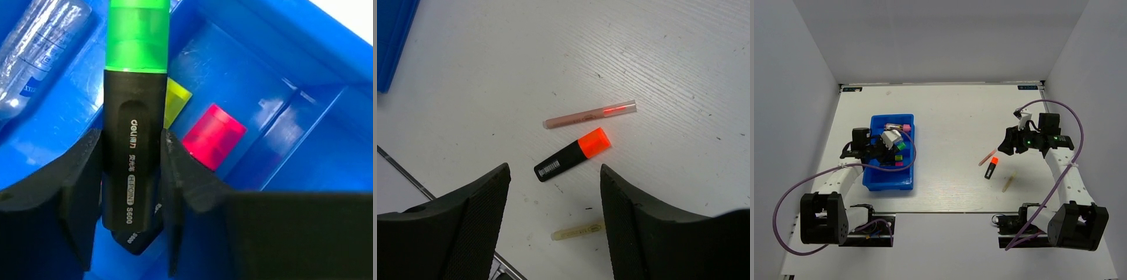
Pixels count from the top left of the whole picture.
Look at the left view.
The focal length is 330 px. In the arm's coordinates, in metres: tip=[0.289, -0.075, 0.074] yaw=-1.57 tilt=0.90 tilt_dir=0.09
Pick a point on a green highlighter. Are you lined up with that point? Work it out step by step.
Green highlighter: at (135, 115)
Spot straight below the gripper: (132, 138)
Offset right in the image ≈ 0.004 m
Offset up in the image ≈ 0.011 m
Image right, in the arm's axes = (cos(yaw), sin(yaw)) = (cos(-1.57), sin(-1.57)) = (0.001, -1.000)
Image up, in the arm's axes = (-sin(yaw), cos(yaw)) = (1.000, 0.001)
Move = offset right * image right + offset up * image up = 0.004 * (0.001, -1.000) + 0.011 * (1.000, 0.001) = (0.011, -0.004) m
New position = tip + move = (0.289, -0.075) + (0.011, -0.004) = (0.300, -0.079) m
Length of the move = sqrt(0.011^2 + (-0.004)^2) = 0.012 m
Lined up (within 0.02 m)? 0.012 < 0.02, so yes
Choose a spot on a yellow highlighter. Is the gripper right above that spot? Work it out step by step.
Yellow highlighter: at (175, 102)
Spot straight below the gripper: (132, 138)
Offset right in the image ≈ 0.019 m
Offset up in the image ≈ 0.017 m
Image right, in the arm's axes = (cos(yaw), sin(yaw)) = (cos(-1.57), sin(-1.57)) = (0.001, -1.000)
Image up, in the arm's axes = (-sin(yaw), cos(yaw)) = (1.000, 0.001)
Move = offset right * image right + offset up * image up = 0.019 * (0.001, -1.000) + 0.017 * (1.000, 0.001) = (0.017, -0.019) m
New position = tip + move = (0.289, -0.075) + (0.017, -0.019) = (0.306, -0.094) m
Length of the move = sqrt(0.017^2 + (-0.019)^2) = 0.025 m
Lined up (within 0.02 m)? 0.025 >= 0.02, so no
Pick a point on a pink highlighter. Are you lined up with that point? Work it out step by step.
Pink highlighter: at (214, 136)
Spot straight below the gripper: (132, 138)
Offset right in the image ≈ 0.042 m
Offset up in the image ≈ -0.002 m
Image right, in the arm's axes = (cos(yaw), sin(yaw)) = (cos(-1.57), sin(-1.57)) = (0.001, -1.000)
Image up, in the arm's axes = (-sin(yaw), cos(yaw)) = (1.000, 0.001)
Move = offset right * image right + offset up * image up = 0.042 * (0.001, -1.000) + (-0.002) * (1.000, 0.001) = (-0.002, -0.042) m
New position = tip + move = (0.289, -0.075) + (-0.002, -0.042) = (0.287, -0.117) m
Length of the move = sqrt((-0.002)^2 + (-0.042)^2) = 0.042 m
Lined up (within 0.02 m)? 0.042 >= 0.02, so no
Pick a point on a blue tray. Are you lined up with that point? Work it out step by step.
Blue tray: at (282, 24)
Spot straight below the gripper: (132, 138)
Offset right in the image ≈ 0.064 m
Offset up in the image ≈ 0.049 m
Image right, in the arm's axes = (cos(yaw), sin(yaw)) = (cos(-1.57), sin(-1.57)) = (0.001, -1.000)
Image up, in the arm's axes = (-sin(yaw), cos(yaw)) = (1.000, 0.001)
Move = offset right * image right + offset up * image up = 0.064 * (0.001, -1.000) + 0.049 * (1.000, 0.001) = (0.049, -0.064) m
New position = tip + move = (0.289, -0.075) + (0.049, -0.064) = (0.338, -0.139) m
Length of the move = sqrt(0.049^2 + (-0.064)^2) = 0.081 m
Lined up (within 0.02 m)? 0.081 >= 0.02, so no
